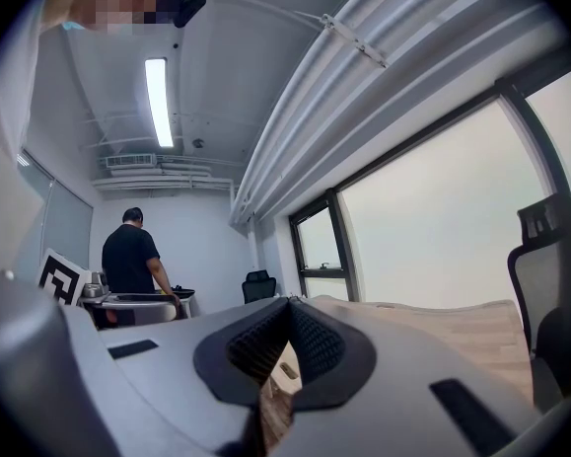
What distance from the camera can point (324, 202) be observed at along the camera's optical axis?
1.633m

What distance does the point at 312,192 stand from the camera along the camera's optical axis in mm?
1557

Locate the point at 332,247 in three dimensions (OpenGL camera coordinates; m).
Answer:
(0.539, -0.215, -1.643)

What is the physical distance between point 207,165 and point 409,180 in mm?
3158

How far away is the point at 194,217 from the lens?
101.90 inches

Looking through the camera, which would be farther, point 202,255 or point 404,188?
point 202,255

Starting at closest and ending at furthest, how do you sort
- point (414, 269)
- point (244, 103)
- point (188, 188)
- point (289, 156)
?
point (414, 269) < point (289, 156) < point (244, 103) < point (188, 188)

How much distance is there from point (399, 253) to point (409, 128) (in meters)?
0.901

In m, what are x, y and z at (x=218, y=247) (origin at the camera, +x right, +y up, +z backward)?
(-1.251, -0.352, -2.643)

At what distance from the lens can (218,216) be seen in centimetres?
278.5

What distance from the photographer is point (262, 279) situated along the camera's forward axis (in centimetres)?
214.6

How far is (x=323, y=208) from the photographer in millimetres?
1679

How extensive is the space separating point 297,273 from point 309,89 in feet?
6.916

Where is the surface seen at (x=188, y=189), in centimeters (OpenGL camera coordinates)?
(-194.7, 78.5, -265.3)

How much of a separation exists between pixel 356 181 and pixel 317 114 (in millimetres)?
722

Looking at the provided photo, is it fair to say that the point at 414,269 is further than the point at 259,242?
No

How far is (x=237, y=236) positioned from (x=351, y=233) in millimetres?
2152

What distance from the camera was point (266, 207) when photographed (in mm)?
2411

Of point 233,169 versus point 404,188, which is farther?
point 233,169

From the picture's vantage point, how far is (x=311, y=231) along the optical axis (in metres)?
1.986

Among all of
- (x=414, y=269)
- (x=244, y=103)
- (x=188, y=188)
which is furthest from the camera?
(x=188, y=188)

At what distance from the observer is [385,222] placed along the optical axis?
108.6cm

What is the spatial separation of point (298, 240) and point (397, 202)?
1474mm
